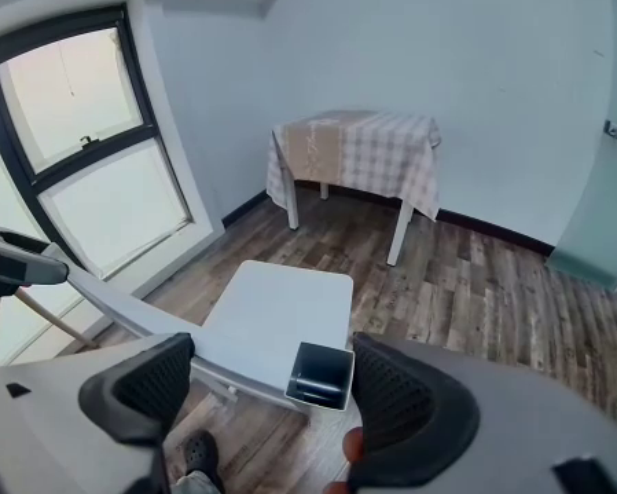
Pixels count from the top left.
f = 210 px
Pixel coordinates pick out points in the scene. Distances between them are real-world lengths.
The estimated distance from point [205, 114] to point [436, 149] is 155.3 cm.
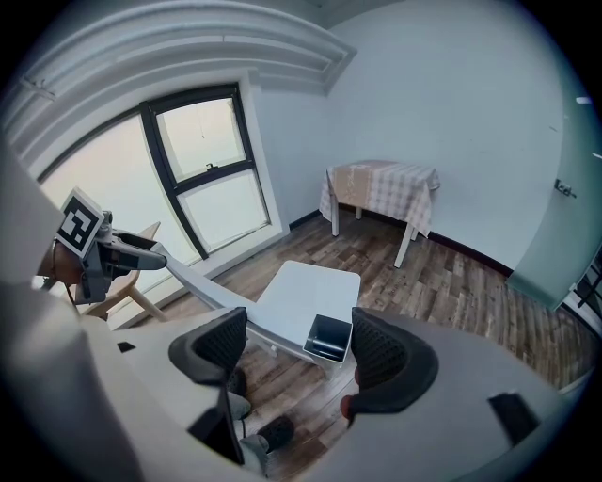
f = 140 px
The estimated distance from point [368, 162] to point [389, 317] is 150.4 cm.
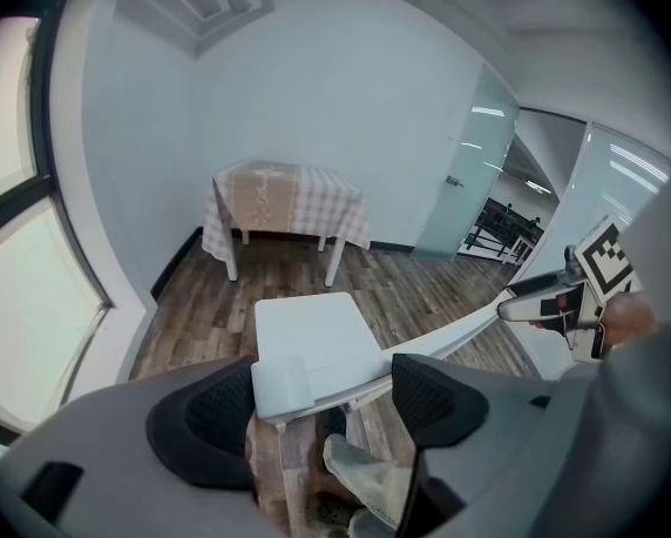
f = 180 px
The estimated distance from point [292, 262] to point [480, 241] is 373.9 cm.
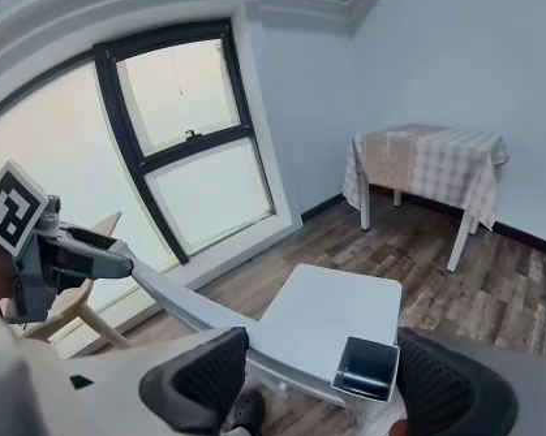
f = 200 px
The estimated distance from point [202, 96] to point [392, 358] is 173.0 cm.
